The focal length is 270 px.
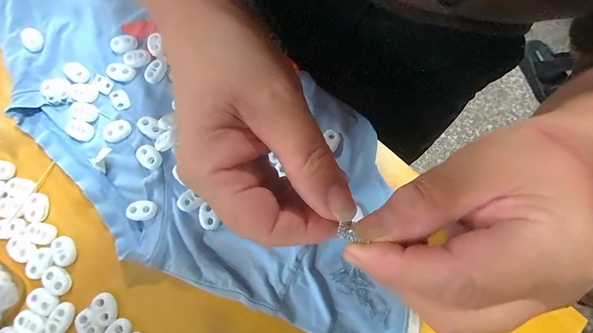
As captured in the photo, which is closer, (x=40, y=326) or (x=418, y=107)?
(x=40, y=326)

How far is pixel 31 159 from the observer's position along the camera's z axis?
0.729 ft

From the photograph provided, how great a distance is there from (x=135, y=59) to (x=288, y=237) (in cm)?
22.1

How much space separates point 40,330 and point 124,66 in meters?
0.209

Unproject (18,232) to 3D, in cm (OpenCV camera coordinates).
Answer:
(-21.2, 5.0, 20.3)

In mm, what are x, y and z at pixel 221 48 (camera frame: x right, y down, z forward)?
(-30, -48, 107)

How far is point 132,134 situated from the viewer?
0.221 m

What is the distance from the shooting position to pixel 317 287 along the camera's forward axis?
193mm

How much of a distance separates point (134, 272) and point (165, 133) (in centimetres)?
11.0

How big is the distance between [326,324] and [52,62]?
0.315 meters

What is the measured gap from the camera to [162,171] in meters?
0.214

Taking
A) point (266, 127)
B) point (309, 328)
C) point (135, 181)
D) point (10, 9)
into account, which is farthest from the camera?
point (10, 9)

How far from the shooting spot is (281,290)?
0.635ft

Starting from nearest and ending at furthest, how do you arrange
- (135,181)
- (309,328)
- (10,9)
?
(309,328), (135,181), (10,9)

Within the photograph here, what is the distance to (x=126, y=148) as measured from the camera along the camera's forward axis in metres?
0.221

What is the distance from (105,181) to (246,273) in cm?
13.6

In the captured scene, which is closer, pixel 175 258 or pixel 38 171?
pixel 175 258

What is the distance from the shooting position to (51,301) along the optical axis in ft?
0.632

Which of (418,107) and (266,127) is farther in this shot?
(418,107)

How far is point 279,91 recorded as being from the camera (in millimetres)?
104

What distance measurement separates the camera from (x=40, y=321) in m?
0.188

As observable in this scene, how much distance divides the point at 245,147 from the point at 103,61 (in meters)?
0.214

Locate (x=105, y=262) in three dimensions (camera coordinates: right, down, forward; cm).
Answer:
(-14.8, 7.4, 20.5)
